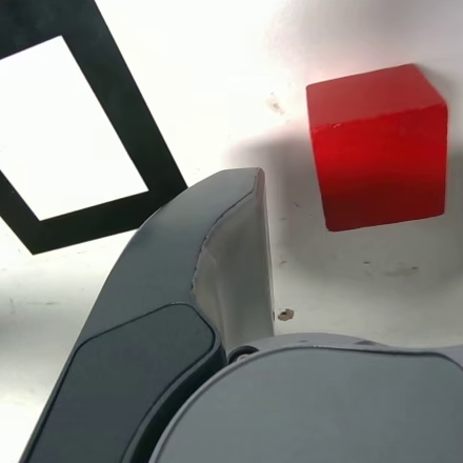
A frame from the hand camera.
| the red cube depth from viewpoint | 123 mm. |
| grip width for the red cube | 39 mm. |
